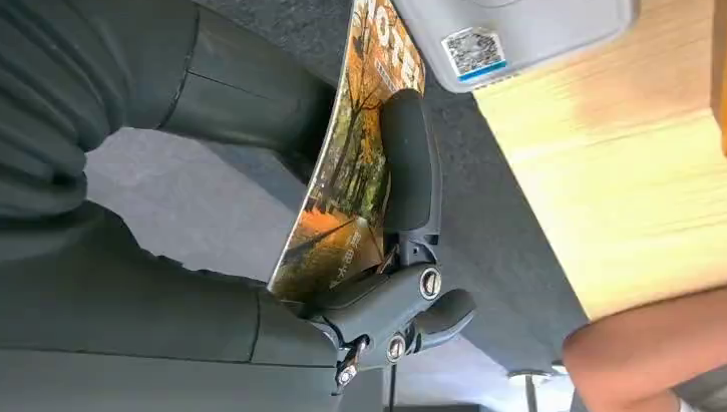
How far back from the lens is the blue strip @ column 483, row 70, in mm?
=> 192 mm from the camera.
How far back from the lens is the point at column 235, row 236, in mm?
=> 2042 mm from the camera.
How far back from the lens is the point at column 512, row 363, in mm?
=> 3461 mm from the camera.
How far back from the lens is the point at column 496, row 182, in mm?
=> 1504 mm from the camera.
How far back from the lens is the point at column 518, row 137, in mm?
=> 269 mm from the camera.
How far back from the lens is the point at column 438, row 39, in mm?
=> 182 mm from the camera.
